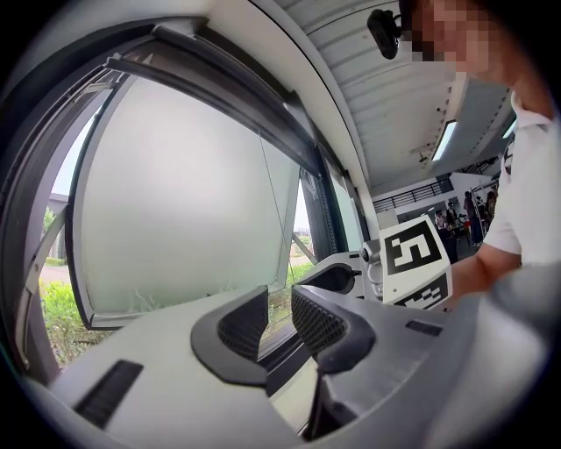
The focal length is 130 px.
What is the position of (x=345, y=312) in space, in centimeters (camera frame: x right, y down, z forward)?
(3.9, 5.3, 6.4)

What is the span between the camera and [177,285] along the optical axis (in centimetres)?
32.9

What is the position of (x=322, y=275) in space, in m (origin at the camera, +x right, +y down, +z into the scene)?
(0.065, 0.080, 0.187)

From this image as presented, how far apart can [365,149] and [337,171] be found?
2.476ft

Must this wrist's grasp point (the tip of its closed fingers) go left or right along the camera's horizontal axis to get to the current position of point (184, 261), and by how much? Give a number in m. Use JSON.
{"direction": "left", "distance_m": 0.300}

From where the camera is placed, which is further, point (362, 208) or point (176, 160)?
point (362, 208)

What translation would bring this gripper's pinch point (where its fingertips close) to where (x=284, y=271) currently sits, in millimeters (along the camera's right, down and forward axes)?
(20, 203, 564)

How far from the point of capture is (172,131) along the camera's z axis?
279mm

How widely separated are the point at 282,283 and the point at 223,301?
0.654 meters

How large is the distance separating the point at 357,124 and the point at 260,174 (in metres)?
1.906

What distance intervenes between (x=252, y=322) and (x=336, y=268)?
142 mm

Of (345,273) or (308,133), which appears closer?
(345,273)

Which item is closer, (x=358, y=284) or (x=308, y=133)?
(x=358, y=284)

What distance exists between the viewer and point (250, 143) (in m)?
0.493

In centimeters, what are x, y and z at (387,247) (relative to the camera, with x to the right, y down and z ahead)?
(11.6, 2.7, 11.9)

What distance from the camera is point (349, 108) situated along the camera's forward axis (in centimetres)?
123.3

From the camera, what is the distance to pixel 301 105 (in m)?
0.806

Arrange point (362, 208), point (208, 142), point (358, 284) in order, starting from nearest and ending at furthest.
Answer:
point (358, 284) < point (208, 142) < point (362, 208)

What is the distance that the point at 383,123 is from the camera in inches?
53.70

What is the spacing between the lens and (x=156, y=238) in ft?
0.944

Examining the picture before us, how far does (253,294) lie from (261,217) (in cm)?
49.7

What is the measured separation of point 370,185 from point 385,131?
1905 mm

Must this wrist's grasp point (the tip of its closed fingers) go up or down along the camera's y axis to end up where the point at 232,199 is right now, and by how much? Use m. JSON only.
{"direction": "up", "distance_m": 0.140}

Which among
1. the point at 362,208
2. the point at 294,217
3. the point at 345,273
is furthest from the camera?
the point at 362,208

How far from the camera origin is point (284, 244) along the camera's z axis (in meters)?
0.691

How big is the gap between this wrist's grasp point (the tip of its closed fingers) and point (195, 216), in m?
0.381

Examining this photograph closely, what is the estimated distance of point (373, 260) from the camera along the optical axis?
129mm
